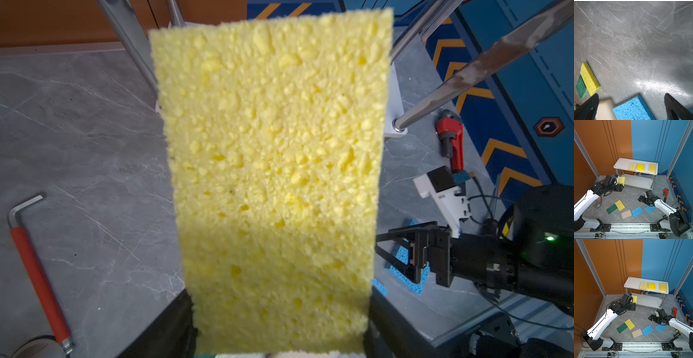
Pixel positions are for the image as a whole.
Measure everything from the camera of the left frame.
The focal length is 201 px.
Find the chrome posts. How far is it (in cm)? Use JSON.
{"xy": [484, 62], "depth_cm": 28.0}
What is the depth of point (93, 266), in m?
0.32
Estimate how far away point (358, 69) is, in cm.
6.1
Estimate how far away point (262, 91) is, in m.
0.06
